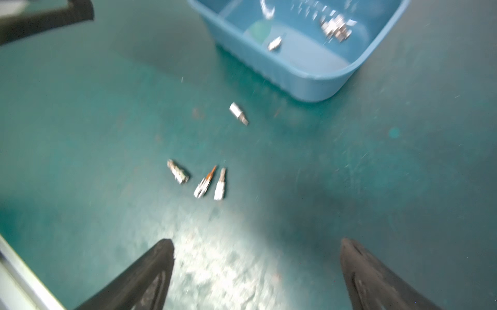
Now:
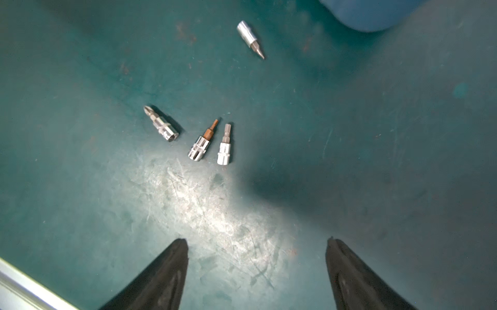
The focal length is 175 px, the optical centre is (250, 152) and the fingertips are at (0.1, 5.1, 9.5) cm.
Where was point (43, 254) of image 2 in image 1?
[77, 280]
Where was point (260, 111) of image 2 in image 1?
[247, 159]
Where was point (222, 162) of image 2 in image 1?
[218, 197]
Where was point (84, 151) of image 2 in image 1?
[122, 195]
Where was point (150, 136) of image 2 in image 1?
[169, 181]
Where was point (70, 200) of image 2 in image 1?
[106, 234]
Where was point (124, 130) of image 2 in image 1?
[152, 179]
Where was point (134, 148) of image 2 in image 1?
[157, 191]
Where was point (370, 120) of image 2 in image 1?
[328, 159]
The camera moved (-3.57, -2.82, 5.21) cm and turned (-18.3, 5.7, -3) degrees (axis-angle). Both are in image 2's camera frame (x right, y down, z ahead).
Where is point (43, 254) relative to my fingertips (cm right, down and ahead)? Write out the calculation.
In image 1: (77, 280)
Lens distortion: small
Without the rotation = (77, 280) rotated by (18.3, -5.7, 3) degrees = (66, 208)
Disparity in y = 208 - 254 = -46 px
Pixels from centre = 208 - 152 = 56 px
Depth = (focal length * move down - pixels from centre * move ahead) / disparity = (175 * (-2.82) - 56 * 5.21) / (-46) = (-493.5 - 291.76) / (-46) = -785.26 / (-46) = 17.1 cm
Right of the camera: about -20.4 cm
Down from the camera: about 9.3 cm
From the fingertips = (right, down, depth) - fingertips = (-20.4, 9.3, 17.1) - (0.1, 5.1, 9.5) = (-20.5, 4.2, 7.6) cm
Between the fingers? no
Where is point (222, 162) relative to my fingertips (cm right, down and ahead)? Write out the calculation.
In image 1: (218, 197)
Lens distortion: small, but non-square pixels can throw off triangulation
Depth: about 16.0 cm
Right of the camera = (x - centre x) * depth / focal length = (222 - 250) * 16.0 / 175 = -2.6 cm
Down from the camera = (y - centre y) * depth / focal length = (162 - 152) * 16.0 / 175 = 0.9 cm
From the fingertips = (right, down, depth) - fingertips = (-2.6, 0.9, 16.0) - (0.1, 5.1, 9.5) = (-2.7, -4.2, 6.5) cm
Between the fingers? no
